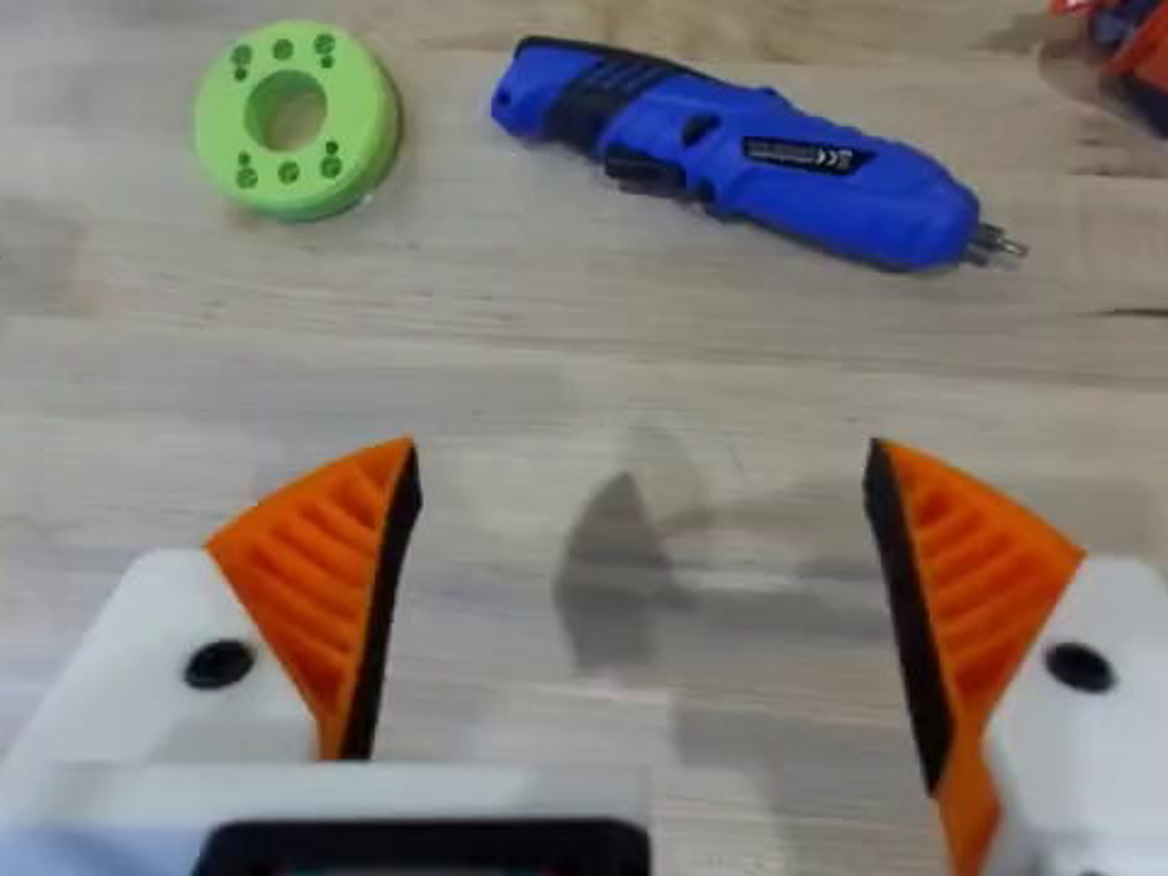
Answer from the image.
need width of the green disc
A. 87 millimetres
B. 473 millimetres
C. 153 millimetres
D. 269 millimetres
A.
